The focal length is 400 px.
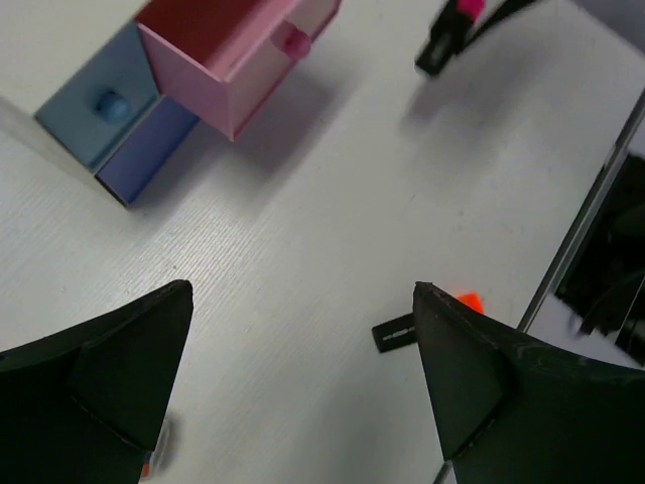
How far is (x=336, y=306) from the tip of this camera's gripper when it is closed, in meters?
0.214

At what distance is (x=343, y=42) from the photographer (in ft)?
1.373

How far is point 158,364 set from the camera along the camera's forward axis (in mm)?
119

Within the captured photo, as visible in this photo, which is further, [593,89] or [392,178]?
[593,89]

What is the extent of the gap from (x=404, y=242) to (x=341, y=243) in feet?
0.206

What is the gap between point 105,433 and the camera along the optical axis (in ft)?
0.293

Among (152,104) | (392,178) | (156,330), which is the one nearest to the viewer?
(156,330)

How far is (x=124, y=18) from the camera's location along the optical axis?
0.212m

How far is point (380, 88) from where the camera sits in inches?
16.30

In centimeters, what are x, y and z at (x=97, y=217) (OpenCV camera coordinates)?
(-18.9, -2.5, 34.2)

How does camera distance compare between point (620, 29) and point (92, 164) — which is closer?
point (92, 164)

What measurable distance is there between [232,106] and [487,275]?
28.8cm

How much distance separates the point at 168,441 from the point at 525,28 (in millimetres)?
571

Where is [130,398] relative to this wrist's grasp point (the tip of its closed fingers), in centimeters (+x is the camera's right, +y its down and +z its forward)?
(-4.2, 2.3, -4.9)

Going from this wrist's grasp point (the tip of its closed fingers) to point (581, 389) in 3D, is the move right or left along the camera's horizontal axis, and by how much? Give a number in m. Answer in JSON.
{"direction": "right", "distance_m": 0.042}

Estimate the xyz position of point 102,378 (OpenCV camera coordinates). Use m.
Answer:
(-0.048, 0.030, 0.088)

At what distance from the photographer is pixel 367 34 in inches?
16.75

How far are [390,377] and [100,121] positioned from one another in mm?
301

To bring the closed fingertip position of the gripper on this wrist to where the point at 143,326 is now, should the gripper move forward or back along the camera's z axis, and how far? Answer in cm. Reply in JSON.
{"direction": "back", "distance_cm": 4.1}

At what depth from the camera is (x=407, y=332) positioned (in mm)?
351

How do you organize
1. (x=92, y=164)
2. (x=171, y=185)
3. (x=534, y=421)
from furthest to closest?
(x=171, y=185), (x=92, y=164), (x=534, y=421)

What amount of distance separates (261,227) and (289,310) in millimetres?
79

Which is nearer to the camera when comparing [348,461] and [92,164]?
[92,164]

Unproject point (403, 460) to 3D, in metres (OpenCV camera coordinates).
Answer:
(0.077, 0.186, 0.341)

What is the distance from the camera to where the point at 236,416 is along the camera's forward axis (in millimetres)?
327

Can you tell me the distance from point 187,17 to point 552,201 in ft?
1.282

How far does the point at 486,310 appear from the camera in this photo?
0.381 meters
